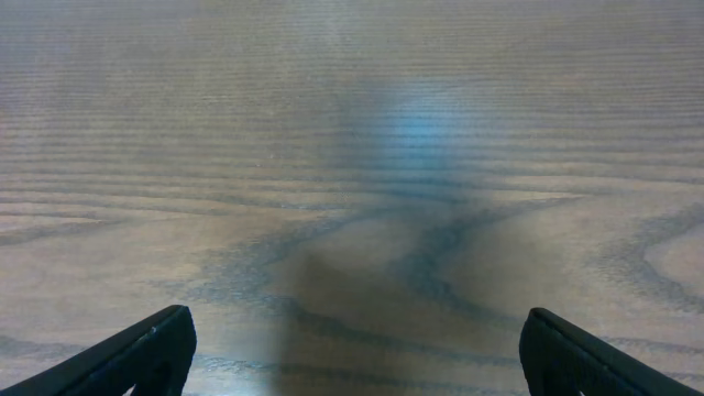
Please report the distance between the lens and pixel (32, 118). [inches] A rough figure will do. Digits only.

9

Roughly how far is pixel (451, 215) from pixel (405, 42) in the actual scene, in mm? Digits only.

124

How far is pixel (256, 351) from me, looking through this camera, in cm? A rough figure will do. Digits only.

17

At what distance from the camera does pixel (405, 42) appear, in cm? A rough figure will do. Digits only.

24

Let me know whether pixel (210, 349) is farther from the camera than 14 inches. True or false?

false

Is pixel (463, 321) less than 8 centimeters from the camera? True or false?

false

